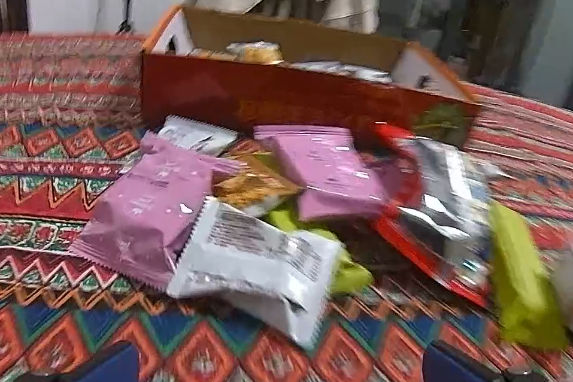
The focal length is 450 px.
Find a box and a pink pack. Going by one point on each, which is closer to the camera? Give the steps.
Box: pixel (240, 96), depth ≈ 37.1 cm
Pink pack: pixel (137, 232), depth ≈ 23.7 cm
Compare the depths: 23.7 < 37.1
Answer: pink pack
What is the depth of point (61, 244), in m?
0.251
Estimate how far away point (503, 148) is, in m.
0.514
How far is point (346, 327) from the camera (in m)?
0.243
